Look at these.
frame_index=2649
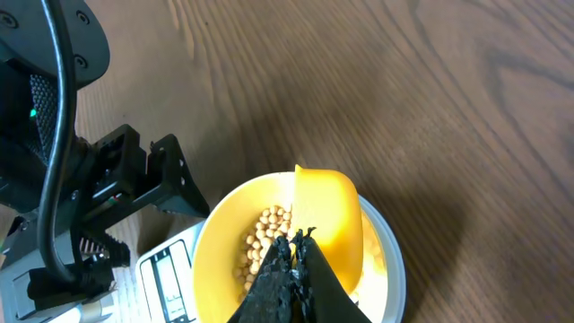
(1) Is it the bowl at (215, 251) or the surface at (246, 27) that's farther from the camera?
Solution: The surface at (246, 27) is further away.
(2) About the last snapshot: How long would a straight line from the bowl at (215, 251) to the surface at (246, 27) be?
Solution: Close to 272 mm.
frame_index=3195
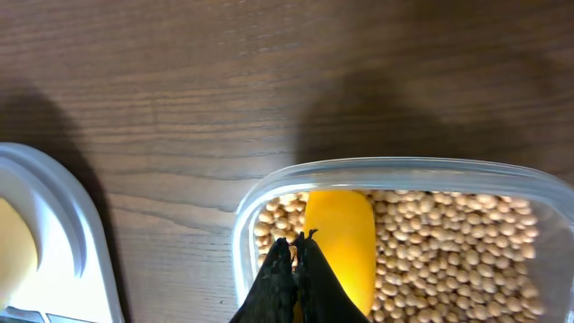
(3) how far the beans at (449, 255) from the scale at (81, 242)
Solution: They're about 267 mm apart.
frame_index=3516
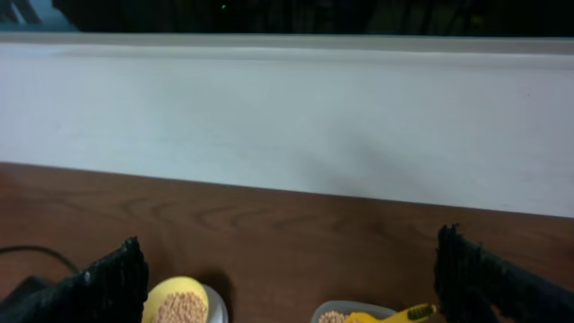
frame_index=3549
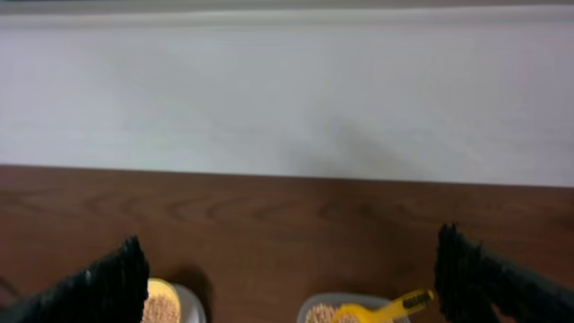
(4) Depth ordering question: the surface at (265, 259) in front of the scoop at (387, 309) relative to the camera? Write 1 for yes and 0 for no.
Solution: 0
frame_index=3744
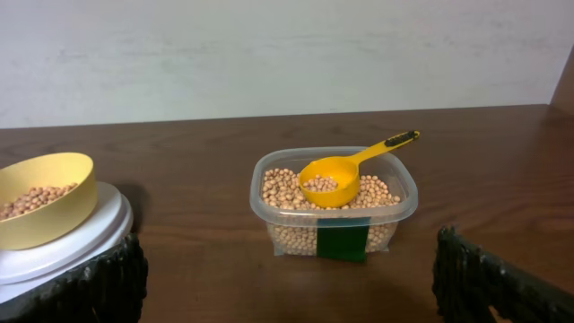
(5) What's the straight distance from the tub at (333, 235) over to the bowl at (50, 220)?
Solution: Estimated: 257 mm.
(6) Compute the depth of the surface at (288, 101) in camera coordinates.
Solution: The camera is 606 mm from the surface at (288, 101).
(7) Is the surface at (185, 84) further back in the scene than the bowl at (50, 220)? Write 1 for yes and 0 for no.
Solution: 1
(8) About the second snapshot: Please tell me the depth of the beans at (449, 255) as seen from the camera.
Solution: Maybe 164 mm.
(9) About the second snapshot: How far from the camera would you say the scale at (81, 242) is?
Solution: Its depth is about 233 mm.
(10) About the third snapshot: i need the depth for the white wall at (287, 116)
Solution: About 583 mm.
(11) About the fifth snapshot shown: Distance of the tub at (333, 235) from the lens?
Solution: Roughly 269 mm.
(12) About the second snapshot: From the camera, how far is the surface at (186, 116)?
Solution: Maybe 212 mm.
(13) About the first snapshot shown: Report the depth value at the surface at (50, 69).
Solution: Roughly 116 mm from the viewpoint.
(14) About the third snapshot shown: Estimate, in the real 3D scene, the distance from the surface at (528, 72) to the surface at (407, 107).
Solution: approx 179 mm
